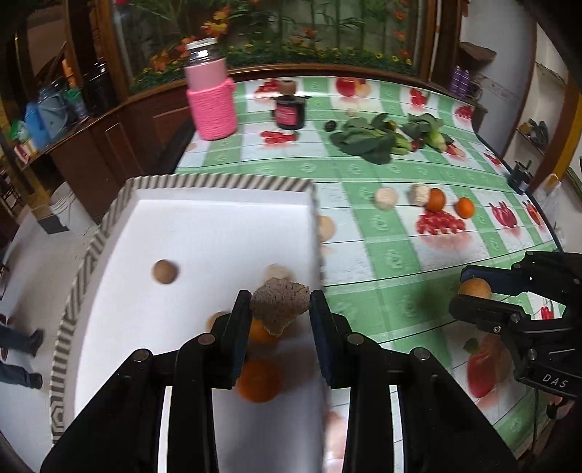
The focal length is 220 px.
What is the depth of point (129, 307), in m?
0.169
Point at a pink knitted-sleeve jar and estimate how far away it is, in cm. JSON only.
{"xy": [213, 95], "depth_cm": 29.4}
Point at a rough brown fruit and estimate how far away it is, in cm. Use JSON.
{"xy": [279, 303], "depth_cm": 10.7}
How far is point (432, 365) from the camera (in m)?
0.055
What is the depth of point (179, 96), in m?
0.915
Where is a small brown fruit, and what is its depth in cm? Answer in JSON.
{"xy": [166, 272], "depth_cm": 17.8}
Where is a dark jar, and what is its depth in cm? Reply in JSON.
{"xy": [290, 111], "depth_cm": 34.6}
